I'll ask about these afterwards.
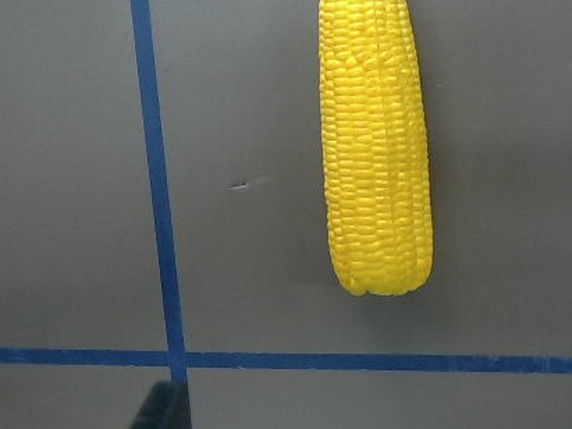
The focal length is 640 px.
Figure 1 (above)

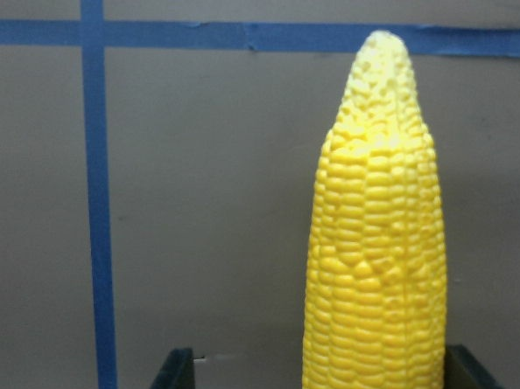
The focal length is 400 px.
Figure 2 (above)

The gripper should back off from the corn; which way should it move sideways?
Left
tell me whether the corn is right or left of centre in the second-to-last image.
Right
